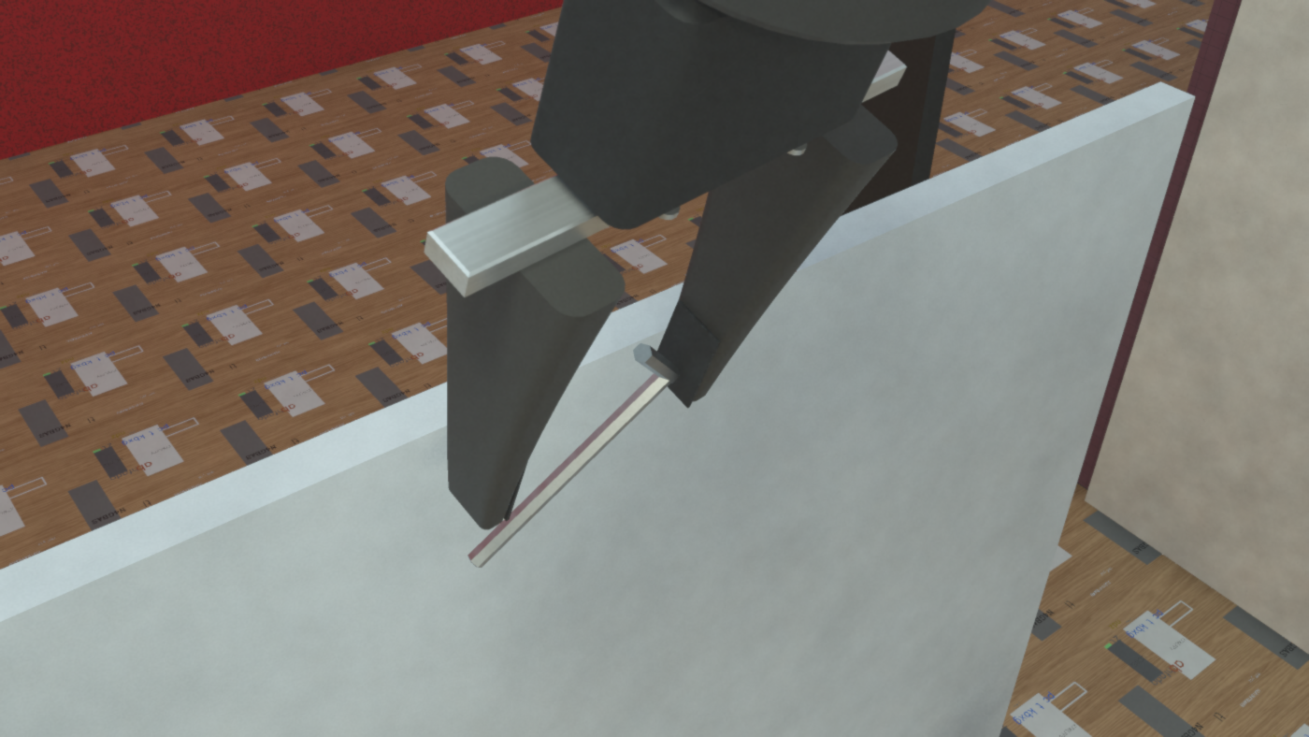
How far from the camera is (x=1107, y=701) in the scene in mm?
1504

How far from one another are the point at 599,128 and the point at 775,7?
4.2 cm

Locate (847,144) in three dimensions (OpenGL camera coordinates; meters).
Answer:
(0.038, 0.045, -0.259)

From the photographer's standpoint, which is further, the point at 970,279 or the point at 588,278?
the point at 970,279

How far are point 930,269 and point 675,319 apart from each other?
277mm

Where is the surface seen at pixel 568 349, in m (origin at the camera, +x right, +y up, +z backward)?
(-0.015, 0.003, -0.226)

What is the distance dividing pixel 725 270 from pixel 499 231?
95 millimetres

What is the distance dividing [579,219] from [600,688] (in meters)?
0.392

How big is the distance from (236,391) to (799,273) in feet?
5.095

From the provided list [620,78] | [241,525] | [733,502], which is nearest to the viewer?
[620,78]

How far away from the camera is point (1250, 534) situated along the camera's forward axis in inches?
61.74

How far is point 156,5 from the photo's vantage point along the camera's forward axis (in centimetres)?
246.6

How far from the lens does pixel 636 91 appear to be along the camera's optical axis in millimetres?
196

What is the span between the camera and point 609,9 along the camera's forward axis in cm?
19.2

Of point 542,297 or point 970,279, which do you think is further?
point 970,279

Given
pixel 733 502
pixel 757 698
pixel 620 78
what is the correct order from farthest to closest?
1. pixel 757 698
2. pixel 733 502
3. pixel 620 78

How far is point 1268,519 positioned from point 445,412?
4.501ft

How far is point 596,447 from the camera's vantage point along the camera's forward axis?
12.81 inches

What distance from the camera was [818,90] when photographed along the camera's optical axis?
22.8 cm

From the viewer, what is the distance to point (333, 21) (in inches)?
106.89

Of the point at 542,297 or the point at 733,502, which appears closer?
the point at 542,297

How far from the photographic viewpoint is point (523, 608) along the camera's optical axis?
50.8cm

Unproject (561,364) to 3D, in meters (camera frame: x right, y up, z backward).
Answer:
(-0.017, 0.001, -0.231)
